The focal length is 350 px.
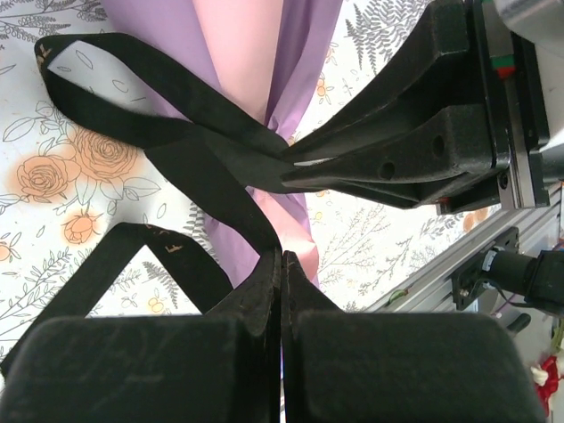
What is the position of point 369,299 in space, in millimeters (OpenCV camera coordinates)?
(105, 106, 420)

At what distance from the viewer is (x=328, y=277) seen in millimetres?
375

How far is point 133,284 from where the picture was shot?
0.259m

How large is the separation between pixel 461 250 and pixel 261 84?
16.84 inches

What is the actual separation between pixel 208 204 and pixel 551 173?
0.136 m

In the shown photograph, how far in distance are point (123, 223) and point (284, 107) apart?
0.468 ft

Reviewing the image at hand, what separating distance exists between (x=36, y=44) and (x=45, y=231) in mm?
114

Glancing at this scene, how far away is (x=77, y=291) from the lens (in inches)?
9.17

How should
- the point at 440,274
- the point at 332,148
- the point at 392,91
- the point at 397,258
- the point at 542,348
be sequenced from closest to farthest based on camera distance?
1. the point at 392,91
2. the point at 332,148
3. the point at 397,258
4. the point at 440,274
5. the point at 542,348

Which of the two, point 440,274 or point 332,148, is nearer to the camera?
point 332,148

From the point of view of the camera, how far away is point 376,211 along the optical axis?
40.3 centimetres

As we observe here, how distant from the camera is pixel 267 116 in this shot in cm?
25.6

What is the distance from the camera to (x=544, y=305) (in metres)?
0.477

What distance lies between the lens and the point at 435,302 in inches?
20.09

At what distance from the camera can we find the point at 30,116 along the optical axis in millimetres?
208

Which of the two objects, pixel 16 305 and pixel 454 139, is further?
pixel 16 305

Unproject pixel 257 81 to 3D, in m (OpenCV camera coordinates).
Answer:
(-0.017, -0.090, 0.240)

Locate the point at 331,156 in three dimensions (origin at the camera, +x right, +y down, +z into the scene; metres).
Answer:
(0.029, -0.033, 0.207)

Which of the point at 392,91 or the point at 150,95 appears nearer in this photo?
the point at 392,91

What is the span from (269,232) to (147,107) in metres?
0.158

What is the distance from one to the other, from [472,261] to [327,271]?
0.974ft

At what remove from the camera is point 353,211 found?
38.1 centimetres

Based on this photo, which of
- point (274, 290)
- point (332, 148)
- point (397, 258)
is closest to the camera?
point (274, 290)
